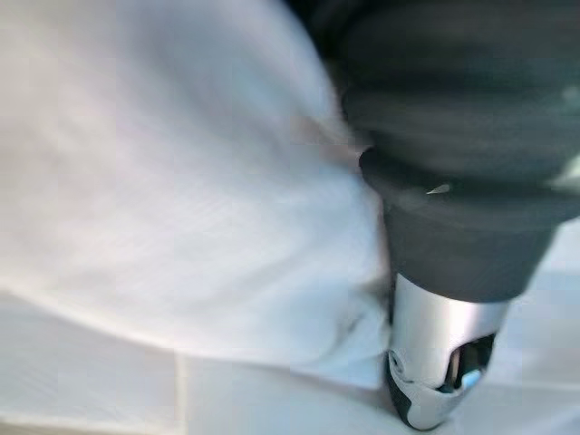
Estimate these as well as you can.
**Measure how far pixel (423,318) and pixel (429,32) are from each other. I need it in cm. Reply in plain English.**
As the crow flies, pixel (423,318) to pixel (429,32) is 11.5 centimetres.

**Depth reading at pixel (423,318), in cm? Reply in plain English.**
Looking through the camera, pixel (423,318) is about 13.0 centimetres away.

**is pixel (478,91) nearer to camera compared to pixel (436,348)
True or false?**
True.

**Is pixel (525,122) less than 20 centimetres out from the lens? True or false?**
True.

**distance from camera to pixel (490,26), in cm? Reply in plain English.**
Pixel (490,26) appears at a camera distance of 9.3 centimetres.

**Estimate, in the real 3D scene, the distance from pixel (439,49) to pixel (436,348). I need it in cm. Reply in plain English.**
In the real scene, pixel (439,49) and pixel (436,348) are separated by 12.5 centimetres, point to point.

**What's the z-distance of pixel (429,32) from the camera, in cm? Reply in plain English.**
Pixel (429,32) has a depth from the camera of 10.0 centimetres.

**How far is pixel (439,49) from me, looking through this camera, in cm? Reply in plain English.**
Measured from the camera, pixel (439,49) is 10.1 centimetres away.

